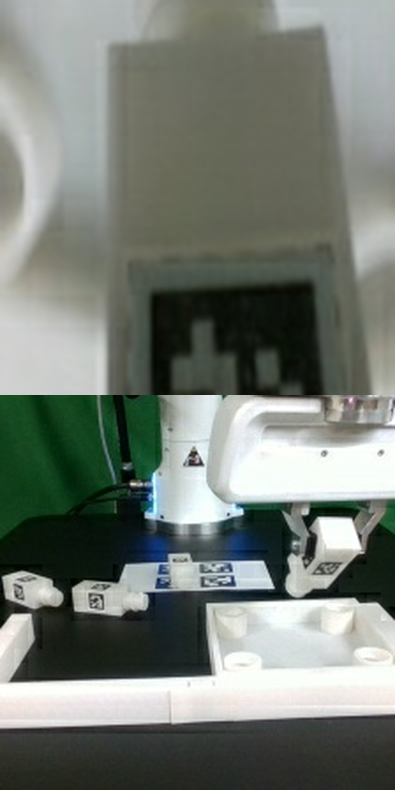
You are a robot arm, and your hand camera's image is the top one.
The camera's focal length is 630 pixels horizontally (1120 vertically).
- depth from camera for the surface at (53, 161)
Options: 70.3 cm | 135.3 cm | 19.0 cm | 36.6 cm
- 19.0 cm
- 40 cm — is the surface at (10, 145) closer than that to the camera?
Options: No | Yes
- Yes
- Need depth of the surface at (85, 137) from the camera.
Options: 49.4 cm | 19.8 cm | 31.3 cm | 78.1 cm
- 19.8 cm
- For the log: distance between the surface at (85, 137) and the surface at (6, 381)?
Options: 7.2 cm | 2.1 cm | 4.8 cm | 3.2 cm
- 4.8 cm
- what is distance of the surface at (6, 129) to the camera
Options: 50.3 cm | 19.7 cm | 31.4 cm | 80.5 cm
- 19.7 cm
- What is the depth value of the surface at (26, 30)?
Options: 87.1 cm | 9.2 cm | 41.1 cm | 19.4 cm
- 19.4 cm
